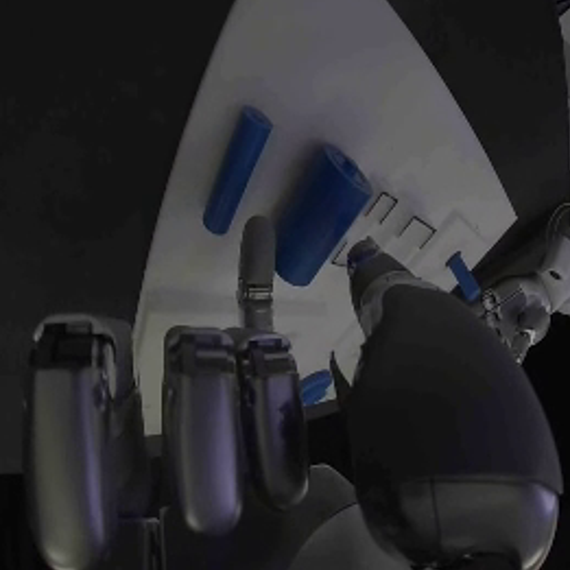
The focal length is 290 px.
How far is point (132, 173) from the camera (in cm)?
10.3
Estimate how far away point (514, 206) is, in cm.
28.0
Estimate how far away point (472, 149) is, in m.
0.182
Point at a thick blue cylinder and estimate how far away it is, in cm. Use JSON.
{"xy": [333, 191], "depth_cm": 12.9}
